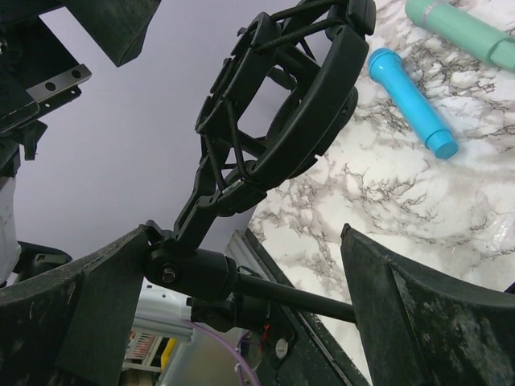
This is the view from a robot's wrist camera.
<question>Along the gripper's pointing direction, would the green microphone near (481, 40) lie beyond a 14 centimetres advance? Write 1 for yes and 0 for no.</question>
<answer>1</answer>
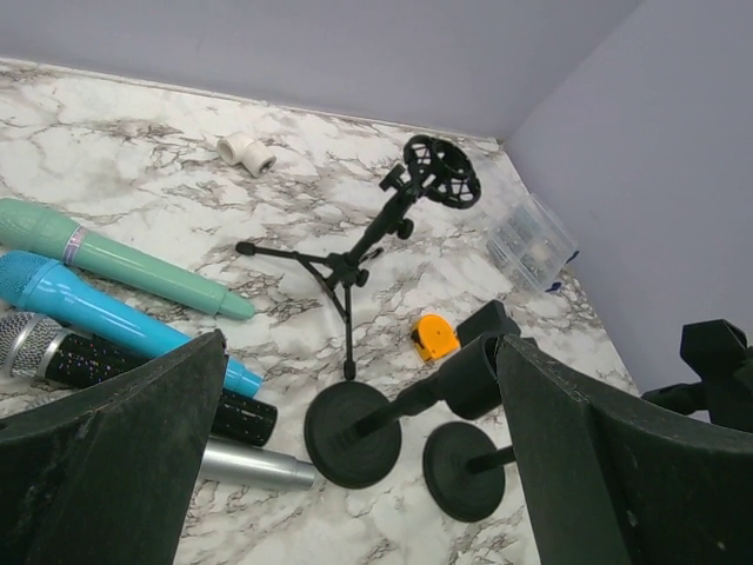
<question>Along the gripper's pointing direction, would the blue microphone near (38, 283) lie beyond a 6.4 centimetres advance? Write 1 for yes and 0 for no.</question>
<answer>1</answer>
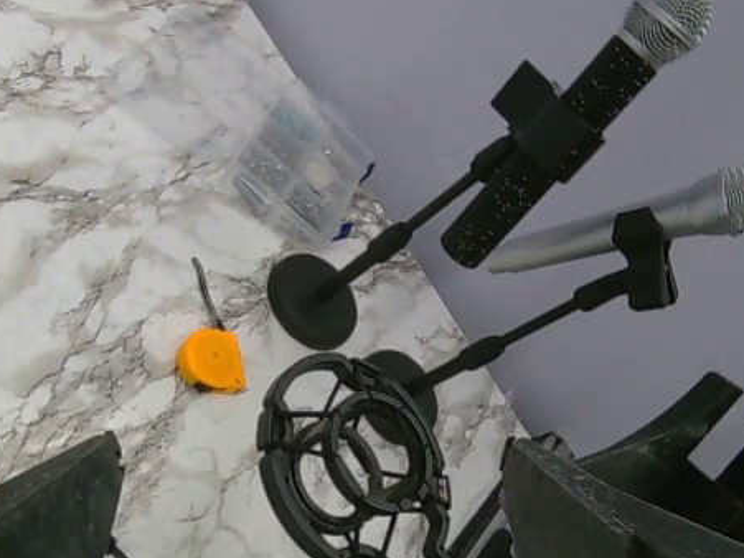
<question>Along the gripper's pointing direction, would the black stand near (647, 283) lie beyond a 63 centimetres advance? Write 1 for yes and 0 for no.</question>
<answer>0</answer>
